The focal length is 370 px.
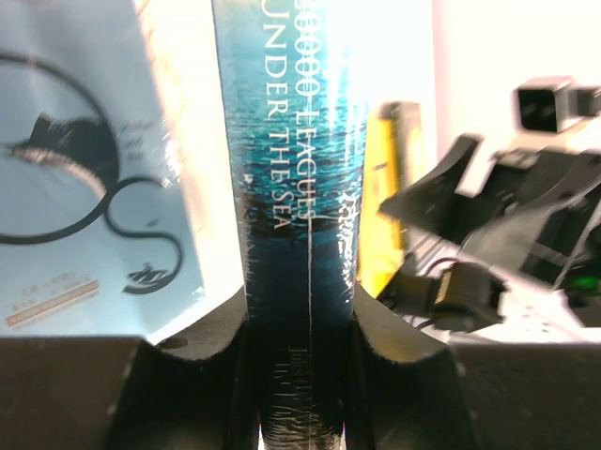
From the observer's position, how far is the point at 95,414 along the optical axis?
0.105 feet

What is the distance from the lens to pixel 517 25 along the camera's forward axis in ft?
2.06

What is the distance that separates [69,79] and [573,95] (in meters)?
0.34

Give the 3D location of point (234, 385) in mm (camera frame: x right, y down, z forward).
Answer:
(-14, 32, 72)

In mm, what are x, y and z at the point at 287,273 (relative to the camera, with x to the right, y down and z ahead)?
(-4, 10, 77)

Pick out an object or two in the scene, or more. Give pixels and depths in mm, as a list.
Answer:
- teal book [296, 187]: 69 mm

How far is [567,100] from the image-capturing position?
0.915 ft

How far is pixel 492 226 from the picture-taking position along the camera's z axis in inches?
9.20

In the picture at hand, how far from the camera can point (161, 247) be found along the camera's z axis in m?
0.24

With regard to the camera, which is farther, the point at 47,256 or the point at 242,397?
the point at 47,256

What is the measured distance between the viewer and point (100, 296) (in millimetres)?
207

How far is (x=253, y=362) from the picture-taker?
9.3 cm

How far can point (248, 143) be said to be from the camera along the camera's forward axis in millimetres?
66

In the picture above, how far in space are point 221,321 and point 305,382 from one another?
25mm

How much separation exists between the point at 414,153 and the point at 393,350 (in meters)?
0.54

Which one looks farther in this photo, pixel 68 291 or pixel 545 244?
pixel 545 244

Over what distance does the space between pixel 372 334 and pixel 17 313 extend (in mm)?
182

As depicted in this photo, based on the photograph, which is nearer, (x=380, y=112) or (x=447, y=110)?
(x=380, y=112)
